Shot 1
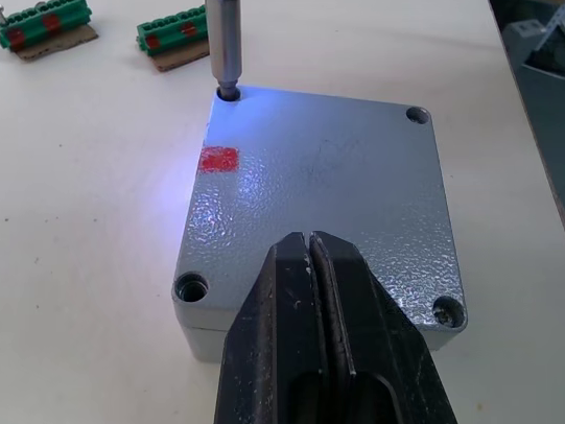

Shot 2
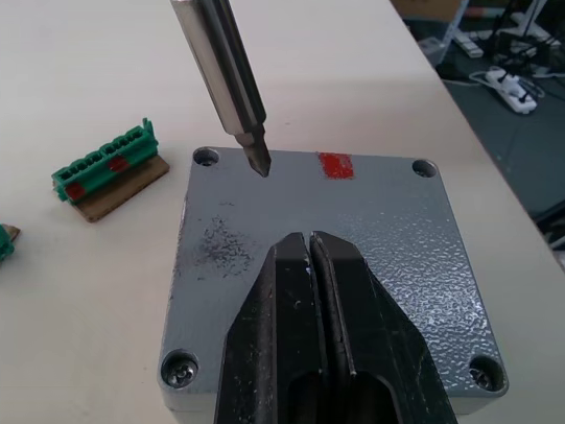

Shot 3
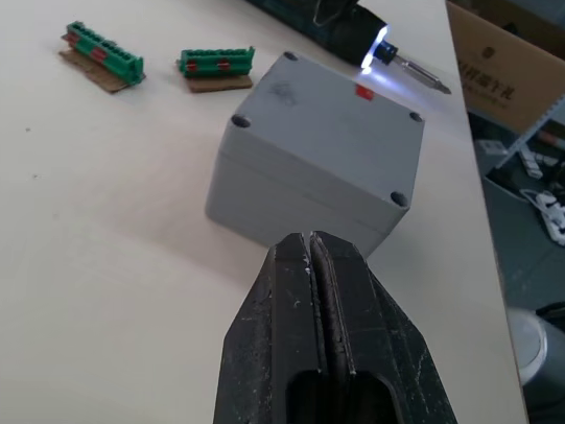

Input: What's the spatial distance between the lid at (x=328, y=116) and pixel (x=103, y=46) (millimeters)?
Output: 134 mm.
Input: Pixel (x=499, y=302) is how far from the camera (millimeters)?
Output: 237 mm.
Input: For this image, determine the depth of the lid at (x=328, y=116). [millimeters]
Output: 183 mm.
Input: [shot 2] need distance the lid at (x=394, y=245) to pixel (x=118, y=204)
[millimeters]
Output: 119 mm.
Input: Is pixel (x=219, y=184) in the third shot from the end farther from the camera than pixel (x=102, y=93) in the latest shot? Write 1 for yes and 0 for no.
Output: 0
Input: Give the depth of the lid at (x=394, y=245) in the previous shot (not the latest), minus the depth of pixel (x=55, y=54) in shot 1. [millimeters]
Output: -96 mm.
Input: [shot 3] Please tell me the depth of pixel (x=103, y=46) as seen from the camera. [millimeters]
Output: 223 mm.
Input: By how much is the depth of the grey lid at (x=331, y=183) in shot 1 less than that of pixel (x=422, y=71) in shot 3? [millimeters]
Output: 238 mm.
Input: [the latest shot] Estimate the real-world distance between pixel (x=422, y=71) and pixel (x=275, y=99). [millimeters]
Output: 229 mm.
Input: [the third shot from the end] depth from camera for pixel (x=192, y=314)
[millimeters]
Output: 96 mm.
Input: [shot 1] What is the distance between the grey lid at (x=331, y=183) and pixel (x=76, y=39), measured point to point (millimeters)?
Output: 180 mm.
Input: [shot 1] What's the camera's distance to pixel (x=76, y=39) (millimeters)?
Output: 217 mm.
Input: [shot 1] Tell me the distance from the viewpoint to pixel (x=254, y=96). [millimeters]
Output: 135 mm.
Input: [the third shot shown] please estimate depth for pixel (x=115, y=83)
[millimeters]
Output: 227 mm.
